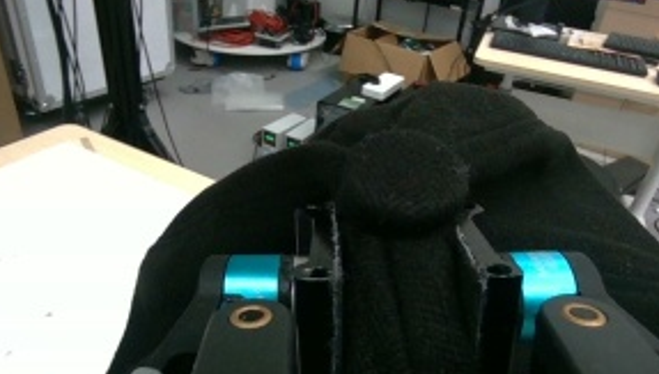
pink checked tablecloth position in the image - Not in the image
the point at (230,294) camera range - 81 millimetres
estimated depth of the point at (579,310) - 69 millimetres
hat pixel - (402,278)
